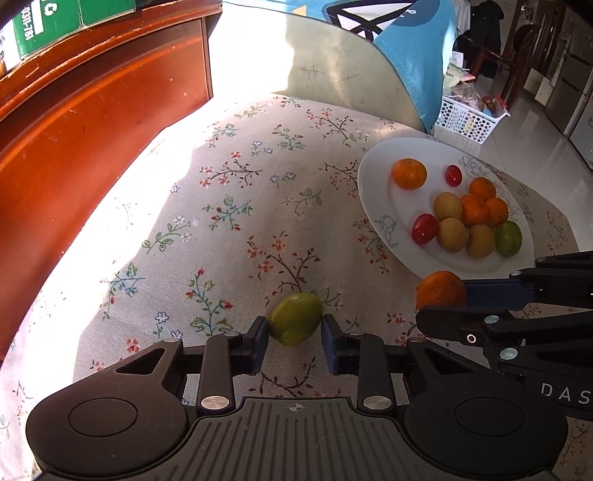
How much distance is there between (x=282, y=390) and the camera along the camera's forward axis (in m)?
0.153

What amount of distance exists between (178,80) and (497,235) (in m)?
0.396

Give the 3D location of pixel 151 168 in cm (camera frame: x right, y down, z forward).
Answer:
(-15.5, -9.3, 25.5)

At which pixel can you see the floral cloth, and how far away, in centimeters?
(230, 207), 23.2 centimeters

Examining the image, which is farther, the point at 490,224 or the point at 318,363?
the point at 490,224

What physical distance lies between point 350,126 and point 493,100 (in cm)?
118.2

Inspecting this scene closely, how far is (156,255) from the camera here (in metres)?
0.201

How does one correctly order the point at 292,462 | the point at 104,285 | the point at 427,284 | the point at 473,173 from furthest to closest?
the point at 473,173, the point at 104,285, the point at 427,284, the point at 292,462

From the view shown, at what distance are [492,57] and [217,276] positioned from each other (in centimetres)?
212.0

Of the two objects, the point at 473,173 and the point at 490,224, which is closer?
the point at 490,224

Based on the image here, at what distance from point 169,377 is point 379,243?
186 mm

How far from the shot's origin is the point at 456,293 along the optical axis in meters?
0.139

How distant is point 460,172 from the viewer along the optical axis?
24.9 centimetres

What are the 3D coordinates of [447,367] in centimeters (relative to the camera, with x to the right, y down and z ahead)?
(5.0, 3.8, 7.8)

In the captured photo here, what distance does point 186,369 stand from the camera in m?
0.091

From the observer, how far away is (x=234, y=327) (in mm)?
175

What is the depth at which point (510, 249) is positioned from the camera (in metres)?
0.200

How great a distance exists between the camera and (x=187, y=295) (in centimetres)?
18.4
